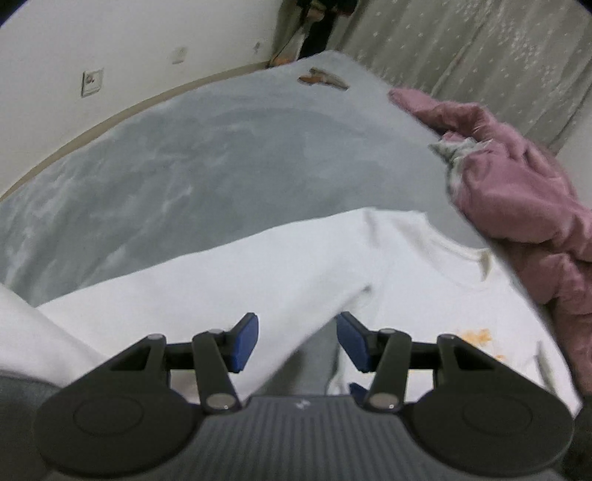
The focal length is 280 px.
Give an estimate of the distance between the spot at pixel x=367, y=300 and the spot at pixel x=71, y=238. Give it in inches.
Around 9.1 in

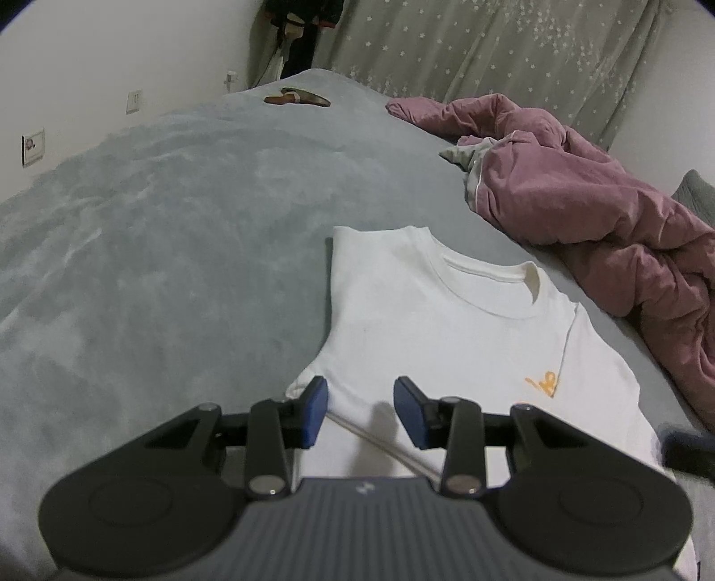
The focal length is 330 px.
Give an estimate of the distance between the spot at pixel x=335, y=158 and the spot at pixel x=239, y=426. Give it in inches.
Around 15.8 in

